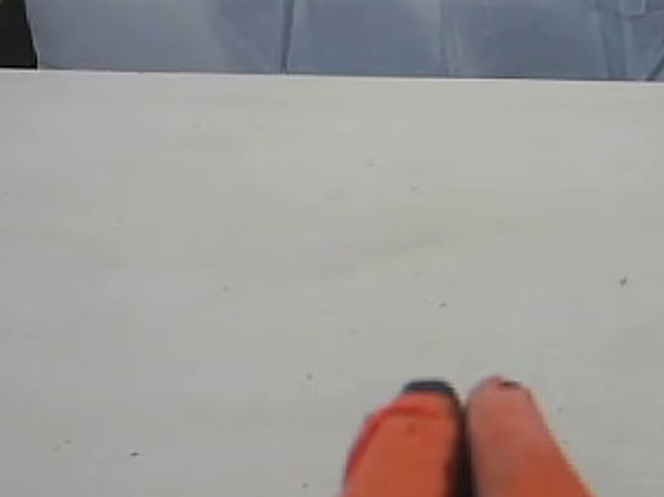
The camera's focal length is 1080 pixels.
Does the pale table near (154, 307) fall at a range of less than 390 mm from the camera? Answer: No
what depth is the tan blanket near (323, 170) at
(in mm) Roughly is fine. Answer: I'd need a view that shows the tan blanket, and this one doesn't.
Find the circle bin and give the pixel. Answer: The camera can't see the circle bin from here.
